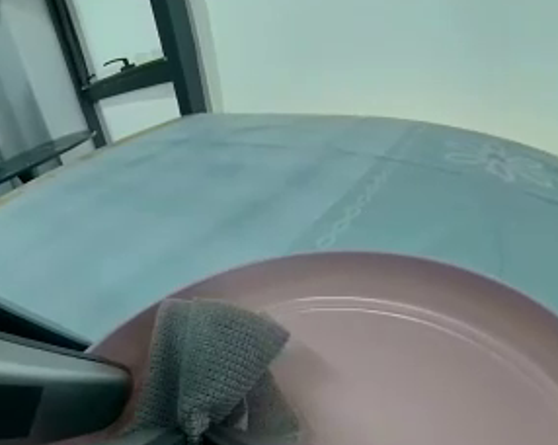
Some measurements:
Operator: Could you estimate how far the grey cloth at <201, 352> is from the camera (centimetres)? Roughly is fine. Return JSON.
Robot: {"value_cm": 10}
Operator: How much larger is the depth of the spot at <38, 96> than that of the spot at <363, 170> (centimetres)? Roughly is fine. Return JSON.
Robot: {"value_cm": 100}
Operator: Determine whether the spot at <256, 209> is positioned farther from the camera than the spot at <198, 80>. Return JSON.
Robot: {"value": false}
